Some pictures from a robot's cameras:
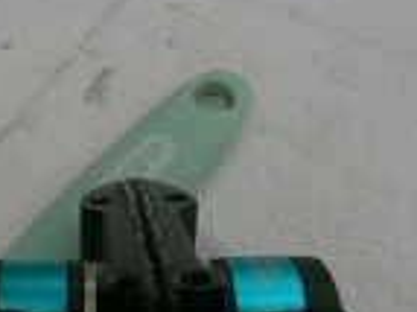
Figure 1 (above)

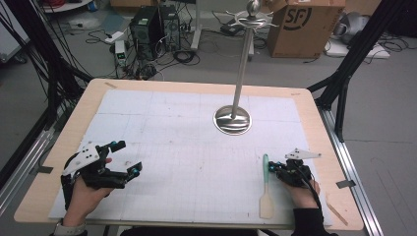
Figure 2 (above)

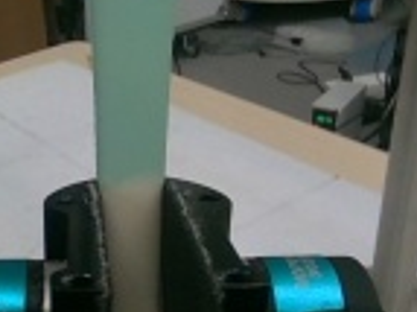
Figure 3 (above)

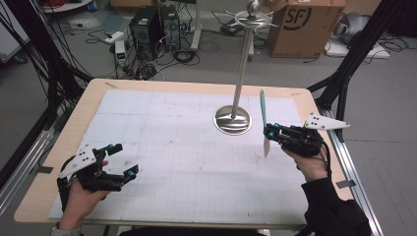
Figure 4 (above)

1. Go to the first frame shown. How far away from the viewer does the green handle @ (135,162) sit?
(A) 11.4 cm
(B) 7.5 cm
(A)
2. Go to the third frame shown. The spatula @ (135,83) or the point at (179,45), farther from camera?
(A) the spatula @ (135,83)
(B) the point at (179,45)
(B)
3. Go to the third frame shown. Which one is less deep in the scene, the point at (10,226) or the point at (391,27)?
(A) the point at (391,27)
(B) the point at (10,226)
(B)
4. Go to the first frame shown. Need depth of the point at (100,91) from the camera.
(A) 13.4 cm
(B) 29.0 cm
(A)
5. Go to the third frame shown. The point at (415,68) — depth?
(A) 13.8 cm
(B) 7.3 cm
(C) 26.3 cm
(C)
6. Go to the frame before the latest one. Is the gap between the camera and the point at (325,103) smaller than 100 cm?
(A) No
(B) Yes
(A)
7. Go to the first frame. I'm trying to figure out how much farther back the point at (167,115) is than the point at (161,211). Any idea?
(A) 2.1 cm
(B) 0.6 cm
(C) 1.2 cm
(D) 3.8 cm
(D)
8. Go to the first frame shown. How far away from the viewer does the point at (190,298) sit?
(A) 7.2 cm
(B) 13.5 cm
(A)
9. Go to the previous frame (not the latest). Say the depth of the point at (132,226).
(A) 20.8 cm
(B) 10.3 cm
(B)
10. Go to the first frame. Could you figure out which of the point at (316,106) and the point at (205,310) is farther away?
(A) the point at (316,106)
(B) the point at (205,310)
(A)
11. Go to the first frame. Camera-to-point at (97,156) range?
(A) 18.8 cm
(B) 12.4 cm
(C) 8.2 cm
(B)
